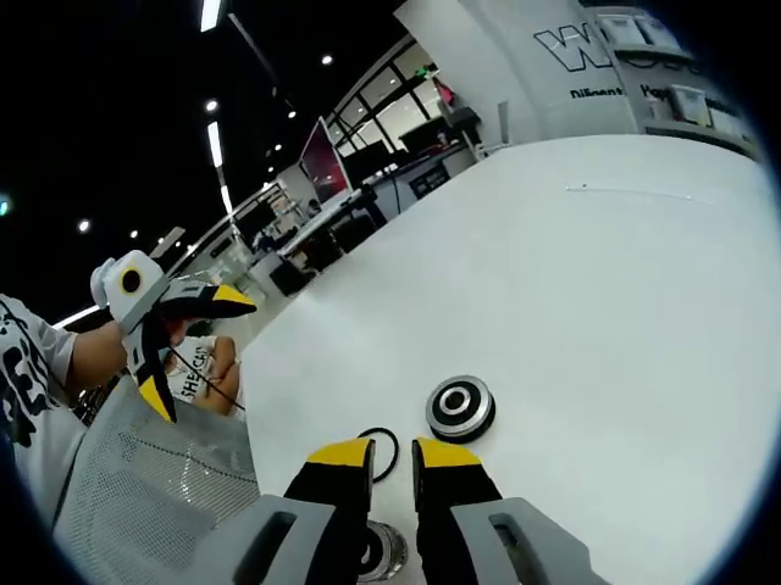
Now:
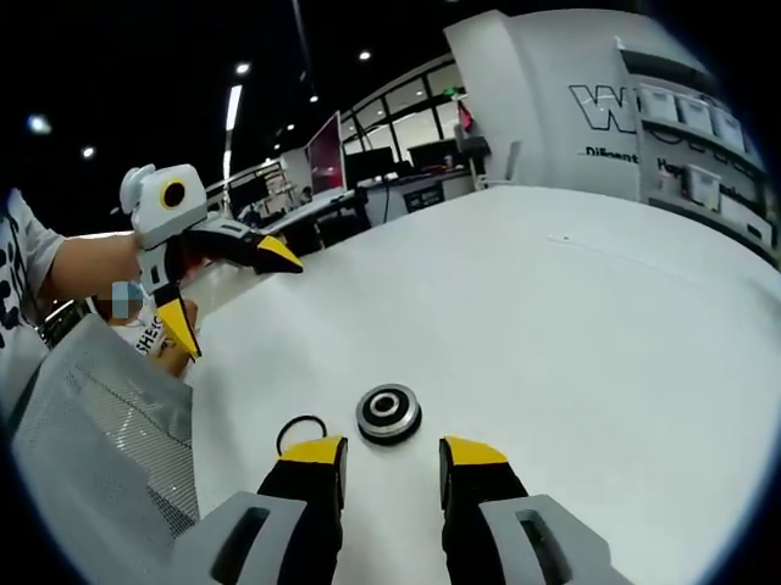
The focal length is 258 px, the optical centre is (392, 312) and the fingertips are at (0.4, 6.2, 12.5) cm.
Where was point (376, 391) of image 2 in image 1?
[442, 388]
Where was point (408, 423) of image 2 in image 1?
[483, 416]
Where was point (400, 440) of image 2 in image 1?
[478, 436]
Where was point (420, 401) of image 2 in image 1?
[490, 390]
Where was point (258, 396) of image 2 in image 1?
[316, 418]
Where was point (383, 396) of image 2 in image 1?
[452, 392]
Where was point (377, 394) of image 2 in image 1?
[444, 391]
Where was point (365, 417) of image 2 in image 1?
[436, 418]
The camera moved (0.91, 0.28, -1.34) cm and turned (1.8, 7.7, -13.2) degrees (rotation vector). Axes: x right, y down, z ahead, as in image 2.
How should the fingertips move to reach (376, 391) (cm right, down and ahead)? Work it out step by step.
Match in image 1: (442, 388)
Lens distortion: too large to triangulate
Depth by eye: about 17.4 cm
Right of the camera: about -1.1 cm
Down from the camera: about 5.5 cm
Offset = (right, down, depth) - fingertips = (-1.1, 5.5, 17.4) - (0.4, 6.2, 12.5) = (-1.5, -0.7, 4.9) cm
If I closed now, would that point be between the fingertips? no
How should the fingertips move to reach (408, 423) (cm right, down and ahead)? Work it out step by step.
Match in image 1: (483, 416)
Lens distortion: too large to triangulate
Depth by eye: about 15.0 cm
Right of the camera: about 1.0 cm
Down from the camera: about 6.9 cm
Offset = (right, down, depth) - fingertips = (1.0, 6.9, 15.0) - (0.4, 6.2, 12.5) = (0.6, 0.7, 2.5) cm
If I closed now, would that point be between the fingertips? no
